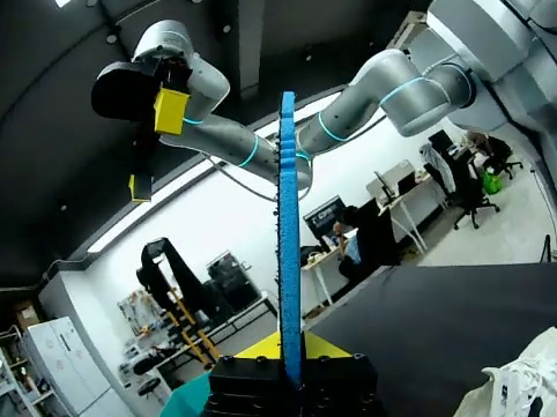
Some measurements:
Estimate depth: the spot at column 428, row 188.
358.9 cm
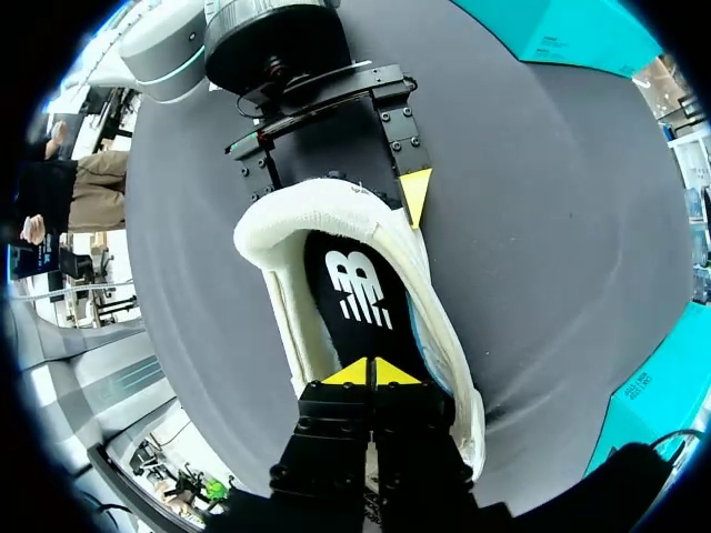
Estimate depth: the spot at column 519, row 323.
16.5 cm
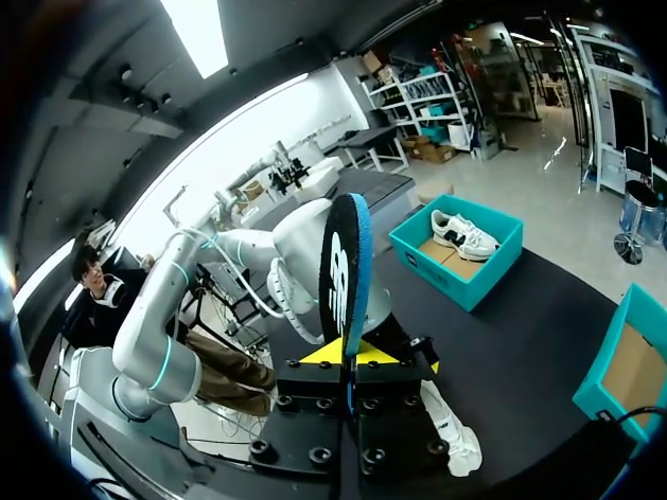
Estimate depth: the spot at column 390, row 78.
322.1 cm
